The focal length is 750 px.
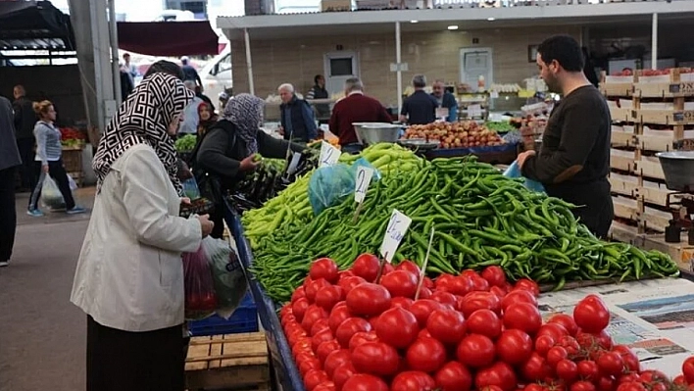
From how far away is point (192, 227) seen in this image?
3.15m

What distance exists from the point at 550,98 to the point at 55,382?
11538 millimetres

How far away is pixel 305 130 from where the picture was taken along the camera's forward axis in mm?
11344

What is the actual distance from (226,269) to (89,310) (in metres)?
0.78

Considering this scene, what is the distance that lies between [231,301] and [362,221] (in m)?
0.93

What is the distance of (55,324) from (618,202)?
489 centimetres

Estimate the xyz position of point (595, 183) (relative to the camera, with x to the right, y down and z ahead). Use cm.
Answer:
(132, -6, 400)

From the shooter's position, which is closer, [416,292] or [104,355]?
[416,292]

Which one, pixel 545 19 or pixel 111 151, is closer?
pixel 111 151

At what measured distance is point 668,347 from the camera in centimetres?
211

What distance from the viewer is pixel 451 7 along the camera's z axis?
14.6m

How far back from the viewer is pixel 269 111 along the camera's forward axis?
51.0ft

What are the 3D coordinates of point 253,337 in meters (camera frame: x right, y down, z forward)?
(-0.51, 0.78, 4.12)

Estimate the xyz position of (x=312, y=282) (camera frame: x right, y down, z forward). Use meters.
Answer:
(-0.11, 0.29, 2.48)

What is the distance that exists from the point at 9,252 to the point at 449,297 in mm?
7177

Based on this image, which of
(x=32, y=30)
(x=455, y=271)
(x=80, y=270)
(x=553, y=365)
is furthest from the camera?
(x=32, y=30)

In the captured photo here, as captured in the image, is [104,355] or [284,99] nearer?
[104,355]

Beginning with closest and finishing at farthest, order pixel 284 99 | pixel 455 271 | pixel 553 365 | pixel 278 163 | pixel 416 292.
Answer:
1. pixel 553 365
2. pixel 416 292
3. pixel 455 271
4. pixel 278 163
5. pixel 284 99

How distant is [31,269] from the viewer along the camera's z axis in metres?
7.94

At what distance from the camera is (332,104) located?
48.1 ft

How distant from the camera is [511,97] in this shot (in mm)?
15375

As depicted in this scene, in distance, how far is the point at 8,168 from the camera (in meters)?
7.82

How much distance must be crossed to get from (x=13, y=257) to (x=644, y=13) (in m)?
12.2
